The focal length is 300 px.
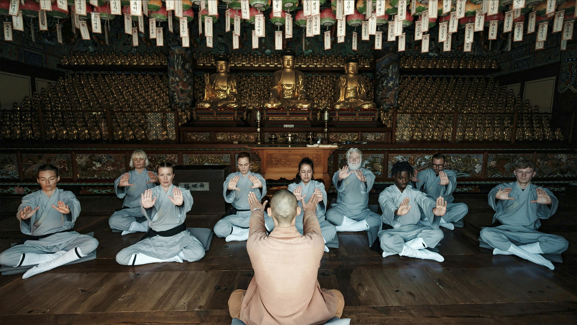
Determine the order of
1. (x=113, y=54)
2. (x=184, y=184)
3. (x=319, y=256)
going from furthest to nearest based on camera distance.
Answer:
1. (x=113, y=54)
2. (x=184, y=184)
3. (x=319, y=256)

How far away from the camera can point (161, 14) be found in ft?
19.0

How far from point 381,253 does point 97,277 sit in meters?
3.11

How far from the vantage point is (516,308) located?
2.53 meters

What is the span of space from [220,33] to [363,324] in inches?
393

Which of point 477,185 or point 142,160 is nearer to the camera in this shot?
point 142,160

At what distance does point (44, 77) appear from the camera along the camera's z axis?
883 centimetres

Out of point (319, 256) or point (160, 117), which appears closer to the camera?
point (319, 256)

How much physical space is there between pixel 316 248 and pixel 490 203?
3048mm

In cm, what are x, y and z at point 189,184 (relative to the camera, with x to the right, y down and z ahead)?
(-175, 38, 527)

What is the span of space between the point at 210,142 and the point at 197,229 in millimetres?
3815

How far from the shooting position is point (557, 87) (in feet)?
25.0

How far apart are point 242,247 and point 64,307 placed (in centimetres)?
185

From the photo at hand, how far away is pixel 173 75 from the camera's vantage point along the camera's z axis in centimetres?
827

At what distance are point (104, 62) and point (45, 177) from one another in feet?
25.7

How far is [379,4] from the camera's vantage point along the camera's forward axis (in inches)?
168

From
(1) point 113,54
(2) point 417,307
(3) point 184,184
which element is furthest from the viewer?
(1) point 113,54

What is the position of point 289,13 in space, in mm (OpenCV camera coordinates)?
(16, -2805, 5648)

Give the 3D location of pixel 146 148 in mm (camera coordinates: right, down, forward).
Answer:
(-3164, -316, 6660)

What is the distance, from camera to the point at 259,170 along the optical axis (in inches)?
283

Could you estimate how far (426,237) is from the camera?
3471 mm

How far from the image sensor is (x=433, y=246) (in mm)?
3514

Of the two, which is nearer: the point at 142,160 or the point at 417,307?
the point at 417,307
